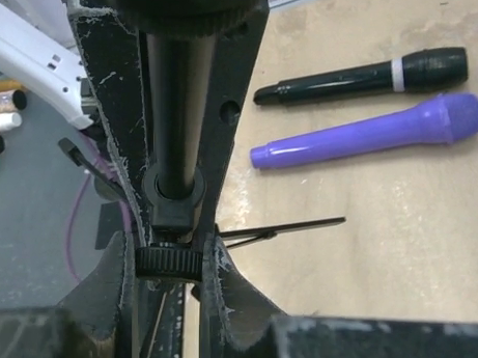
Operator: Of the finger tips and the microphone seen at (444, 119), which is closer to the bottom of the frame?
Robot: the finger tips
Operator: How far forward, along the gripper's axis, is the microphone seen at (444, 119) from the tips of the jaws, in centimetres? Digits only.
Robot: 24.1
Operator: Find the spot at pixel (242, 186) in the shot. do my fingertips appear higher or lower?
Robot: lower
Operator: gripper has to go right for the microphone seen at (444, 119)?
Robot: yes
